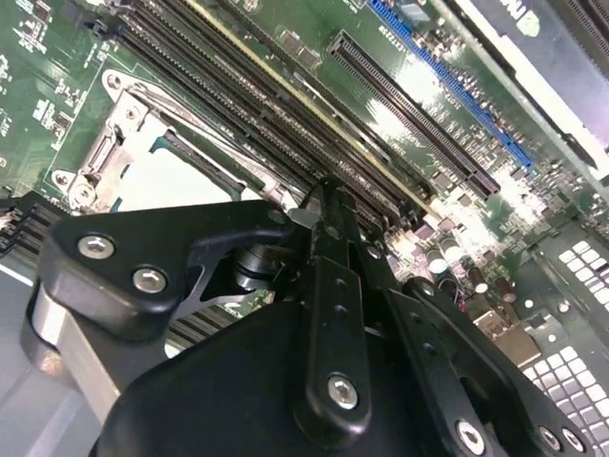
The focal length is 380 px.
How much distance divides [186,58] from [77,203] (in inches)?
3.48

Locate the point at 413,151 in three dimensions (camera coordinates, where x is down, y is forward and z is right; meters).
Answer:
(-0.032, 0.161, 0.047)

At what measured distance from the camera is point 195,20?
13.7cm

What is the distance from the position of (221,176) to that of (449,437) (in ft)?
0.434

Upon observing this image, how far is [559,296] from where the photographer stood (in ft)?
0.555

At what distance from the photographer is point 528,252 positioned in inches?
7.23

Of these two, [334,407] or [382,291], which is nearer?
[334,407]

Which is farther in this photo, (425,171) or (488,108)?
(425,171)

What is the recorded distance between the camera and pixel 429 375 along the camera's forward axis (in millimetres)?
75

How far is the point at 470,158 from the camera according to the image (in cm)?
15.2

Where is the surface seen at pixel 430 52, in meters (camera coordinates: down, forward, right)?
(-0.058, 0.126, 0.043)

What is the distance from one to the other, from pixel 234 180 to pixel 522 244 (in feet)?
0.462

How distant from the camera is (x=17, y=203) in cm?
17.3

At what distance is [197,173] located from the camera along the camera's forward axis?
16.3cm

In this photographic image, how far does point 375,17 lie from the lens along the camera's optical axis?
136 millimetres

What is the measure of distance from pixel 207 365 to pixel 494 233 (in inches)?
6.24

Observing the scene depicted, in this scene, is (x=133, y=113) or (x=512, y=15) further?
(x=133, y=113)
